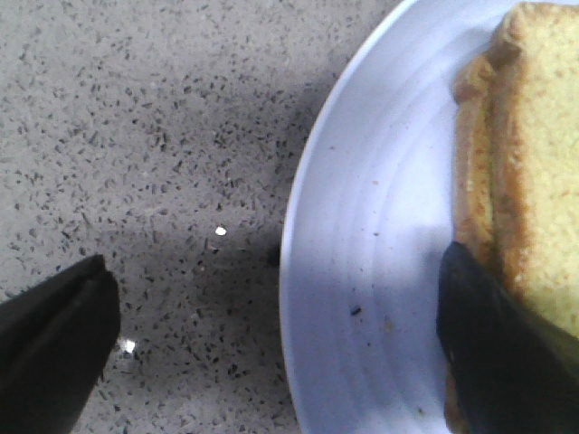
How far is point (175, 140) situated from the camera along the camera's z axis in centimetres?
15.3

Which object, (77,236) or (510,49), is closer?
(510,49)

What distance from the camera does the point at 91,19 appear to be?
15.6 cm

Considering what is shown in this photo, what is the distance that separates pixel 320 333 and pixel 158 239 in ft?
0.20

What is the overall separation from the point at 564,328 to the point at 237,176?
0.10 metres

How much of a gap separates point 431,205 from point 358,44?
0.202 ft

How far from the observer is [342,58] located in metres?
0.16

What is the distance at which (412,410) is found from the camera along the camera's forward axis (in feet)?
0.47

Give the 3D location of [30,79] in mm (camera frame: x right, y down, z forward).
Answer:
(-89, -41, 154)

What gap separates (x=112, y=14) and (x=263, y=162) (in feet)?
0.24

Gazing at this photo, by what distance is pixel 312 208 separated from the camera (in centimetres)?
12.6

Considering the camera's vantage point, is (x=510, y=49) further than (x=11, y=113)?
No

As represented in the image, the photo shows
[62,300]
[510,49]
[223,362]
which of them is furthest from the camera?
[223,362]

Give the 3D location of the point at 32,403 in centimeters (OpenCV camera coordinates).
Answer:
(-4.0, 3.2, 6.9)

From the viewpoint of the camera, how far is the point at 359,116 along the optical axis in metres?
0.13

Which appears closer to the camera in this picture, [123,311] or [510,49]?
[510,49]

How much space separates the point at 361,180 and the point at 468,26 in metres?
0.06

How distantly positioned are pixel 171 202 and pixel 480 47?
113mm

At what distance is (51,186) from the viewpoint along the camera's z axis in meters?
0.15

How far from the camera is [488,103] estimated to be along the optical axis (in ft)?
0.43

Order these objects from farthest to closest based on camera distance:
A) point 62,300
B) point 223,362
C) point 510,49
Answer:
point 223,362, point 510,49, point 62,300

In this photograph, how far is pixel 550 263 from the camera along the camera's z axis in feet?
0.38

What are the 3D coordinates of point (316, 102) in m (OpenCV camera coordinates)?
(0.009, -0.033, 0.155)
